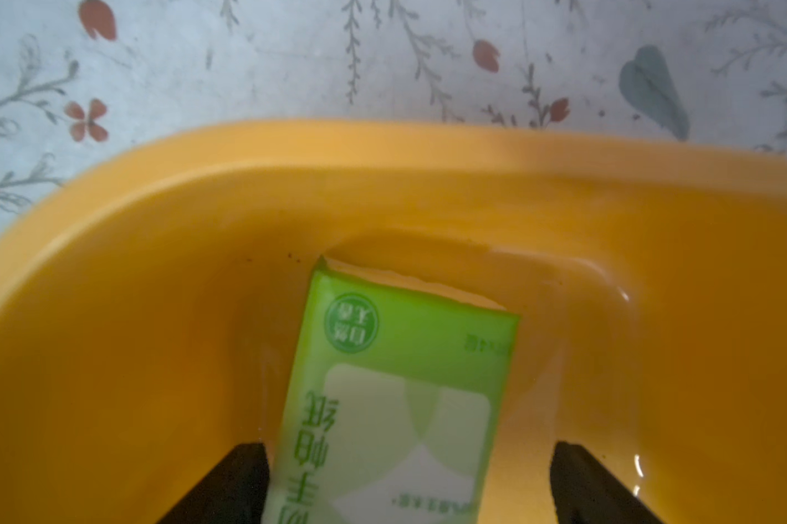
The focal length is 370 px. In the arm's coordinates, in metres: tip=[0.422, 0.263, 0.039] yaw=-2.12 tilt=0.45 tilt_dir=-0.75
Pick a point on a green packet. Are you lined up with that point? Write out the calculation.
Green packet: at (403, 356)
Going straight down, the gripper lands at: (410, 469)
Gap right in the image ≈ -0.002 m
Gap up in the image ≈ 0.029 m
Image right, in the arm's axes = (cos(yaw), sin(yaw)) = (cos(-2.12), sin(-2.12)) = (-0.522, -0.853)
Image up, in the arm's axes = (-sin(yaw), cos(yaw)) = (0.853, -0.522)
Move = gap right × image right + gap up × image up = -0.002 × (-0.522, -0.853) + 0.029 × (0.853, -0.522) = (0.026, -0.013) m
New position = tip + move = (0.422, 0.263) + (0.026, -0.013) = (0.448, 0.250) m
Length of the move = √(0.026² + (-0.013)²) = 0.029 m
Lined up (within 0.02 m)? 0.029 ≥ 0.02, so no
